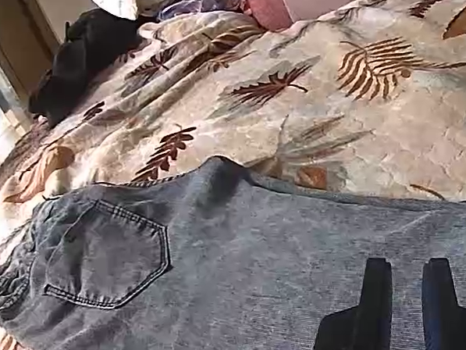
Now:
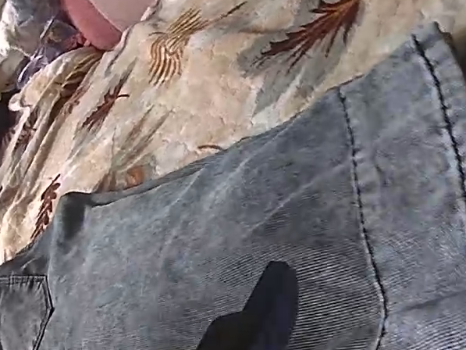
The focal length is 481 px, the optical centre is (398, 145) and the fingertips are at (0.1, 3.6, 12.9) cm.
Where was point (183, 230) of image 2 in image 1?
[405, 265]
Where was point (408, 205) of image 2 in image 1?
out of view
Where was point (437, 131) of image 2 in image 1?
out of view
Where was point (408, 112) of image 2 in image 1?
out of view
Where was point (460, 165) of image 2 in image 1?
out of view
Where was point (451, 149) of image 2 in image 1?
out of view
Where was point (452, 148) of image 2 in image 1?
out of view
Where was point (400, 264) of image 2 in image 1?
out of view
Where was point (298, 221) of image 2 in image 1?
out of view
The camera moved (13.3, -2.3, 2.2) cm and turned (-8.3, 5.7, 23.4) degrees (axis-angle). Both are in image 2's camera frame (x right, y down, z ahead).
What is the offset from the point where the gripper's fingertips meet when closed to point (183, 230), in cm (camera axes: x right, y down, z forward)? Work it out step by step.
Same point in image 1: (405, 265)
Lens distortion: too large to triangulate
Estimated depth ~ 28.3 cm
Right of the camera ~ -13.8 cm
Down from the camera ~ 5.4 cm
From the fingertips = (right, down, depth) - fingertips = (-13.8, 5.4, 28.3) - (0.1, 3.6, 12.9) = (-13.9, 1.8, 15.4) cm
If I closed now, would that point be between the fingertips? no
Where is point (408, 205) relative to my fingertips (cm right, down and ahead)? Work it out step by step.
Same point in image 1: out of view, so can't triangulate
Estimated depth ~ 20.2 cm
Right of the camera = (x - centre x) * depth / focal length = (408 - 398) * 20.2 / 481 = 0.4 cm
Down from the camera = (y - centre y) * depth / focal length = (205 - 145) * 20.2 / 481 = 2.5 cm
From the fingertips = (right, down, depth) - fingertips = (0.4, 2.5, 20.2) - (0.1, 3.6, 12.9) = (0.3, -1.1, 7.3) cm
If I closed now, would that point be between the fingertips? no
